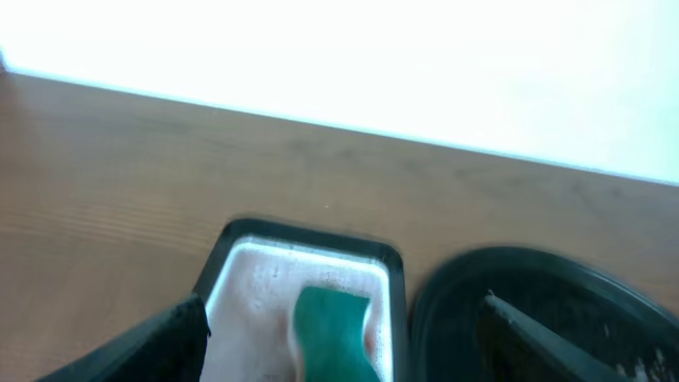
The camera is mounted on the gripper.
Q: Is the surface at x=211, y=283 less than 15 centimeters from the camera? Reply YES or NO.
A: NO
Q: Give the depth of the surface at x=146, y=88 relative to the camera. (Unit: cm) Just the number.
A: 60
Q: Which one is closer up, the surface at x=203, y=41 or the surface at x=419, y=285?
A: surface at x=419, y=285
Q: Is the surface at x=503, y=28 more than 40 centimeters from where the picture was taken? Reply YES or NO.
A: YES
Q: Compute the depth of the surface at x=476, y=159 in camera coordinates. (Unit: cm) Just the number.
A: 65
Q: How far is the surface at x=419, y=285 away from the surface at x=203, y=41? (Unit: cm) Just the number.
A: 49
